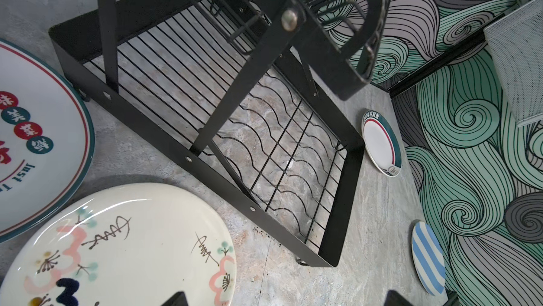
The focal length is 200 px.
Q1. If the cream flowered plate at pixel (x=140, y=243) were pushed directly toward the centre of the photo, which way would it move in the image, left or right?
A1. right

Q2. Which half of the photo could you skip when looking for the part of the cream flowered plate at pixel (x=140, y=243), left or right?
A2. right

